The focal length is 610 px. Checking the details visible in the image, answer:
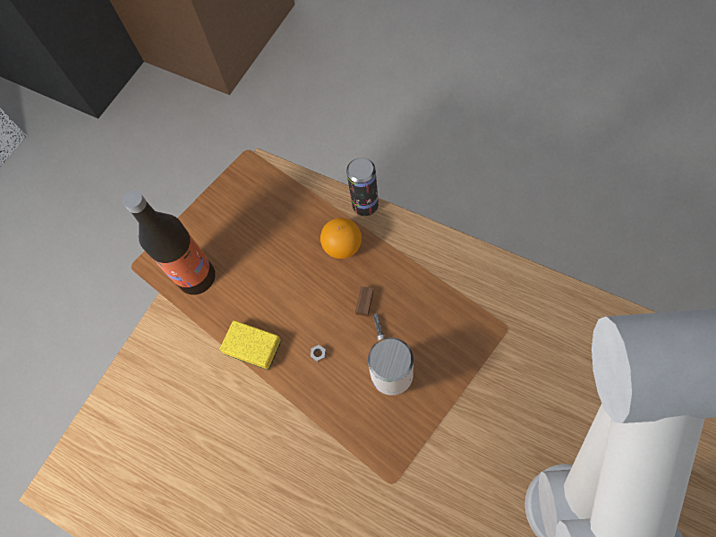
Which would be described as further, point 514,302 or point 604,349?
point 514,302

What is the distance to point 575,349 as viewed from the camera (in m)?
1.071

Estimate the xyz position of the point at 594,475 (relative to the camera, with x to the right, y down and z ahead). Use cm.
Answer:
(27.9, 24.4, 71.4)

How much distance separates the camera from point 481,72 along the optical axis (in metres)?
2.159

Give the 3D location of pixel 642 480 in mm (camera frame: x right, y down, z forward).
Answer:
(265, 197, 565)

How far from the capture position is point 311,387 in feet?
3.536

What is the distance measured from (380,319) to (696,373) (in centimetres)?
65.0

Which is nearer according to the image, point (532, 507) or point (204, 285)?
point (532, 507)

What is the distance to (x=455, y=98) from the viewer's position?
2122mm

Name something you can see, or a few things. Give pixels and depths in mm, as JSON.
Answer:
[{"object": "bottle", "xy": [171, 246], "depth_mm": 995}, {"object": "can", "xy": [391, 365], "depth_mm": 970}, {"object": "sponge", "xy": [251, 345], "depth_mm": 1083}, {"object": "block", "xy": [364, 301], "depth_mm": 1117}]

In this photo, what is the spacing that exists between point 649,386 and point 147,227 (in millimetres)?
748

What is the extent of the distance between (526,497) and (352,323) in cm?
41.4

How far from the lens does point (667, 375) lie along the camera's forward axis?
0.519 m

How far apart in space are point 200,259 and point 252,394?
26.1cm

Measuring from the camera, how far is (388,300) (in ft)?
3.716

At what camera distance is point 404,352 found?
977mm

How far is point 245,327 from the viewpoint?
3.601 feet

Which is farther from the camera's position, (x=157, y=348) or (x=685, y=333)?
(x=157, y=348)
